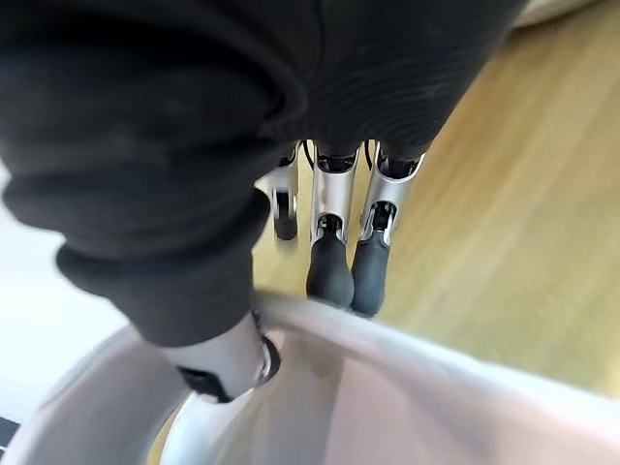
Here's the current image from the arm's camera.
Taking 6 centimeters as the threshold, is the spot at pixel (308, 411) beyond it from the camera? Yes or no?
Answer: yes
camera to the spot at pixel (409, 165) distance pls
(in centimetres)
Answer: around 11 centimeters
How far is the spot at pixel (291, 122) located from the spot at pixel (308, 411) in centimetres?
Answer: around 11 centimeters
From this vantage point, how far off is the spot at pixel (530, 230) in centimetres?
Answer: around 8 centimeters
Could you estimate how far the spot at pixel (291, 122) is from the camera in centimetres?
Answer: around 6 centimeters
